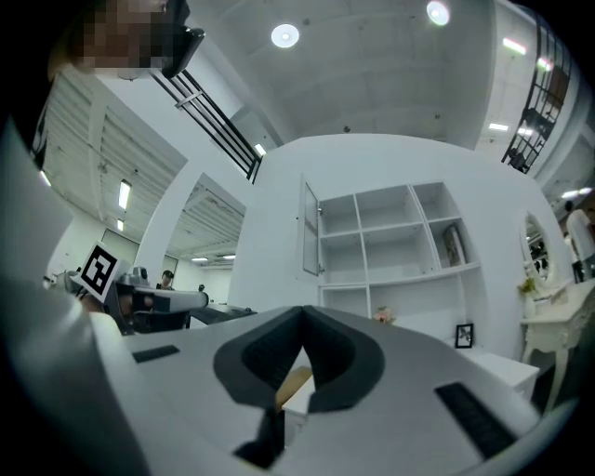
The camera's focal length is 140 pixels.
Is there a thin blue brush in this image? Nope.
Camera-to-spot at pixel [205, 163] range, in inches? About 52.2 in from the camera.
